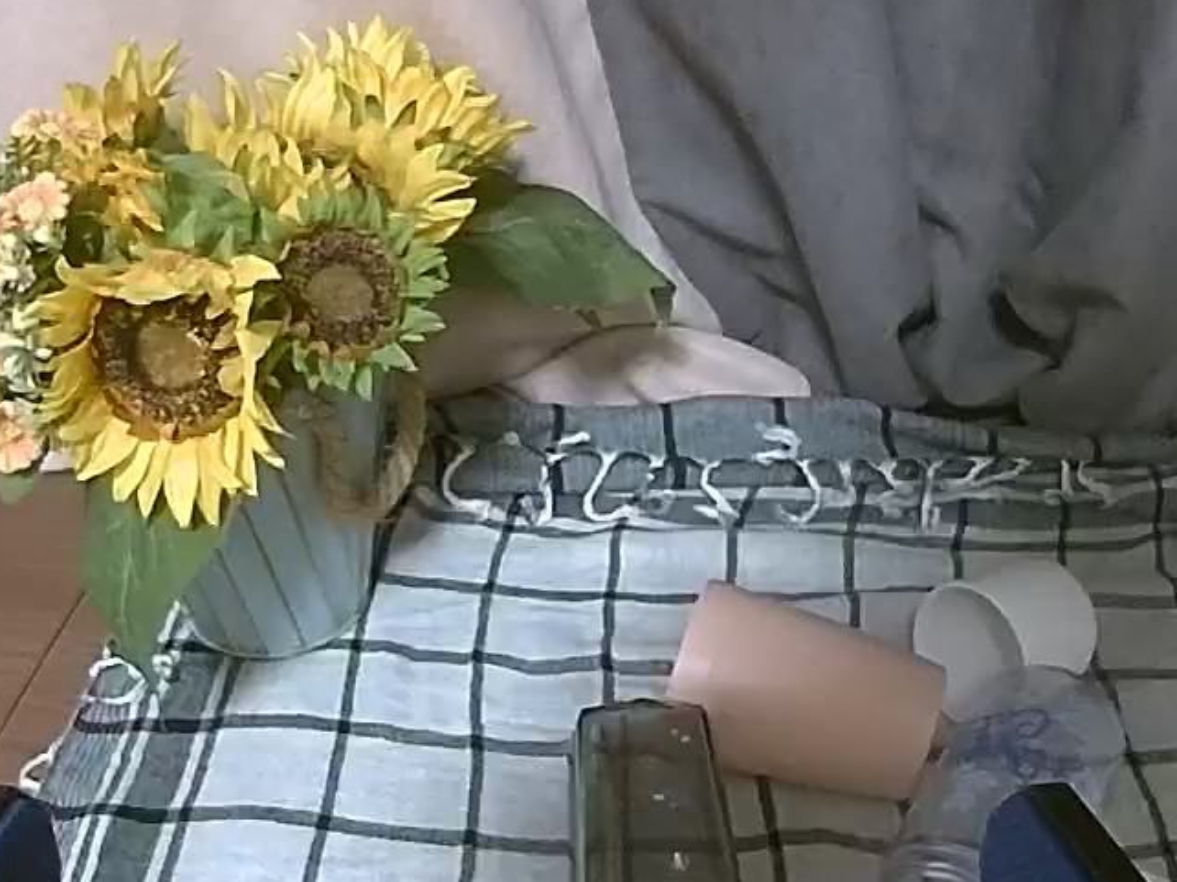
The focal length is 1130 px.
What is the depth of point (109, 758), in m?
0.471
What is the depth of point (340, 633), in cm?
53.6
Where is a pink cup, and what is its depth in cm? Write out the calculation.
Pixel: (802, 697)
Endpoints: (778, 778), (830, 622)
Size in pixels = √((830 − 778)² + (778 − 622)²) = 164 px
True size ≈ 6.5 cm
Distance = focal length × true size ÷ size in pixels = 1130 × 6.5 ÷ 164 = 44.8 cm
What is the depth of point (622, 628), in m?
0.535
